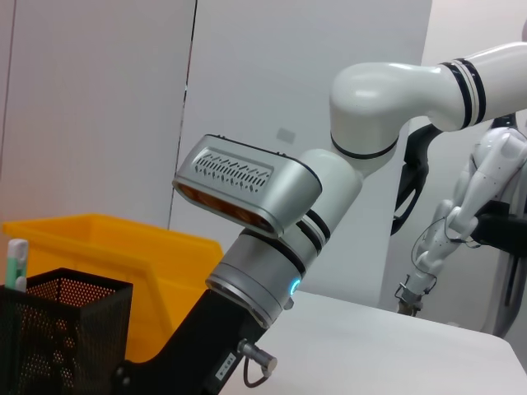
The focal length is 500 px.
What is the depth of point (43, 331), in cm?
36.1
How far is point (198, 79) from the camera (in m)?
0.898
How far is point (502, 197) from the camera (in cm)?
184.9
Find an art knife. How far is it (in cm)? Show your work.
Position in the image: (16, 262)
Edge pixels: (15, 290), (18, 238)
Apparent size = √((18 − 15)² + (290 − 238)²) = 52 px
Actual size ≈ 3.9 cm
Depth = focal length × actual size / apparent size = 500 × 3.9 / 52 = 37.5 cm
